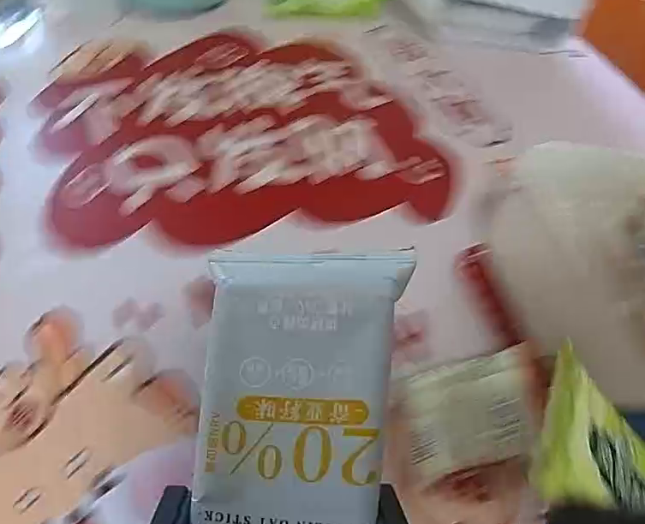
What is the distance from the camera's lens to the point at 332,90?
0.472 m

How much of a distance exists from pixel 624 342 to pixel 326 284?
0.662 ft

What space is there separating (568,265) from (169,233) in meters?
0.245

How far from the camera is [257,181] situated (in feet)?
1.232

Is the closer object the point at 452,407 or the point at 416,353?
the point at 452,407

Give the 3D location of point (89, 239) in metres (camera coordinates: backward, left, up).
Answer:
(-0.318, 0.149, 0.019)

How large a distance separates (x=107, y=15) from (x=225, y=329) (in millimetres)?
538

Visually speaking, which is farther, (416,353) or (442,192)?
(442,192)

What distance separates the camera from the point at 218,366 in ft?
0.364

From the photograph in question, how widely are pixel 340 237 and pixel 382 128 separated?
5.61 inches

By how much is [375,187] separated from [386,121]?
9.4 cm

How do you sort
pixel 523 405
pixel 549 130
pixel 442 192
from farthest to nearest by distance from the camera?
pixel 549 130
pixel 442 192
pixel 523 405

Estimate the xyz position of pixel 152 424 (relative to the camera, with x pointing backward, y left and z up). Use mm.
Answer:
(-251, 88, -82)

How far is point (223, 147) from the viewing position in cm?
39.4

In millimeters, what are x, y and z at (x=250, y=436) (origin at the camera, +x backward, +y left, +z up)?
(-102, 14, -35)

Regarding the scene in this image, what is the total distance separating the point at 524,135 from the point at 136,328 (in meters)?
0.410

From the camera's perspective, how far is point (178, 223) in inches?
13.32

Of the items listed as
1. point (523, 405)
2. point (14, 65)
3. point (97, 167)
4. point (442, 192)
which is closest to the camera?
point (523, 405)

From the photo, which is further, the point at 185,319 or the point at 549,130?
the point at 549,130

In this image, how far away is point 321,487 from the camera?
0.096m

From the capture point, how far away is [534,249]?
30.9cm

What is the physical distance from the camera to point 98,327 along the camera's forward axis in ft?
0.919

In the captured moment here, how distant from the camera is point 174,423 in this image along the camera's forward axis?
253 millimetres
